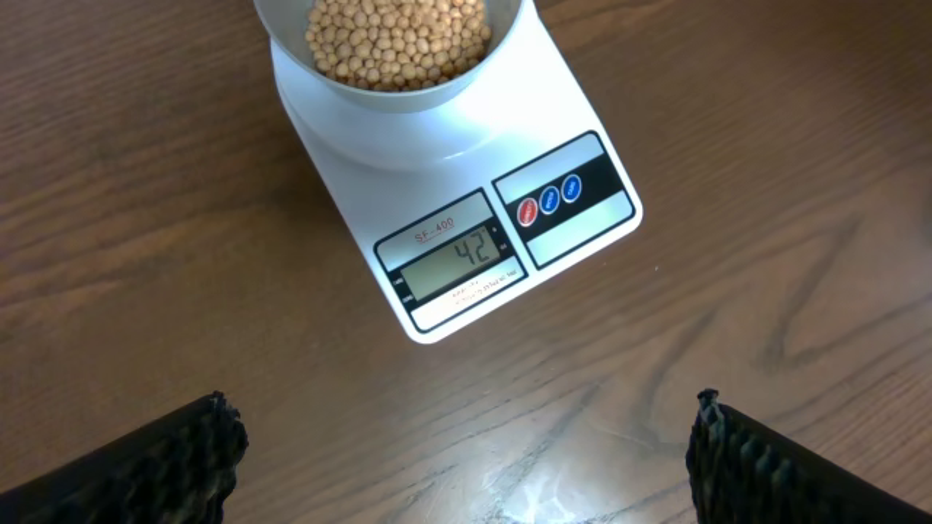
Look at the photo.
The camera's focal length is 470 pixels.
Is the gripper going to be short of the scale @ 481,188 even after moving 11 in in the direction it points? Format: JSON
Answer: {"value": false}
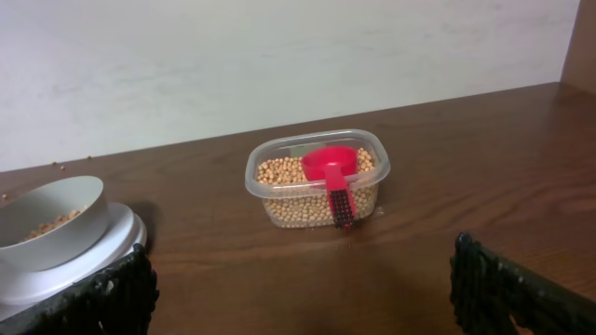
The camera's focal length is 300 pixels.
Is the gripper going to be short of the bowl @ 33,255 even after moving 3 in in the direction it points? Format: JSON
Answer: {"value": true}
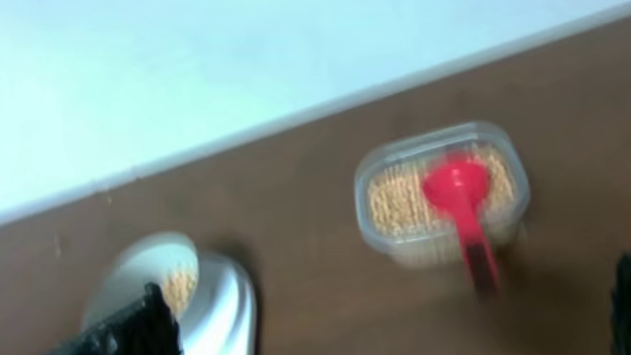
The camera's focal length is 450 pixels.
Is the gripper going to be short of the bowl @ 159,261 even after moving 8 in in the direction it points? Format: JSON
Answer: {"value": true}
